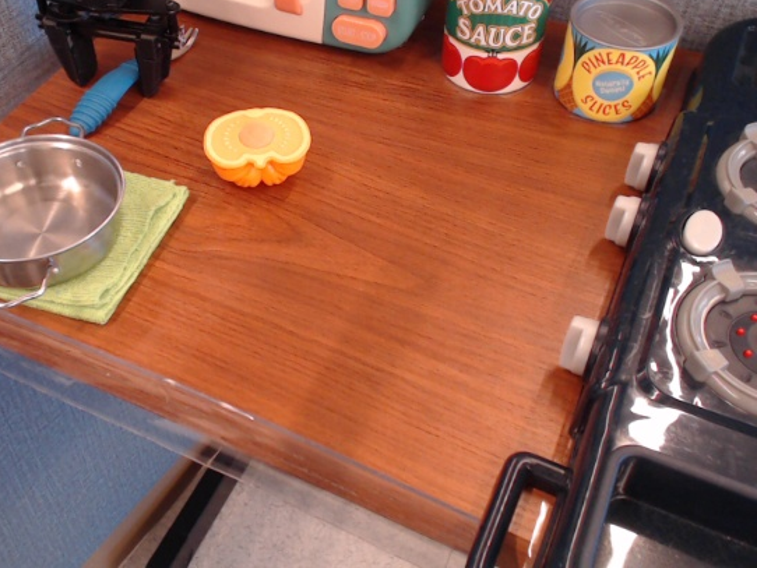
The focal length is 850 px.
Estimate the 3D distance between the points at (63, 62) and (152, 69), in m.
0.07
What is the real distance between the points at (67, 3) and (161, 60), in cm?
6.8
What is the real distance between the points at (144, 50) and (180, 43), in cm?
2.4
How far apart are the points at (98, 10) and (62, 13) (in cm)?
3.7
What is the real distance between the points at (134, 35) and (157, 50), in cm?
2.1
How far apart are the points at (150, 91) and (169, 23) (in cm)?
5.4
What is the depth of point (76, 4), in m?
0.54
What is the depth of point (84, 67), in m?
0.59
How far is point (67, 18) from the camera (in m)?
0.56
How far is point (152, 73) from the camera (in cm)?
55.6
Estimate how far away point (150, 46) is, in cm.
54.0
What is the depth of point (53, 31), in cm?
55.4
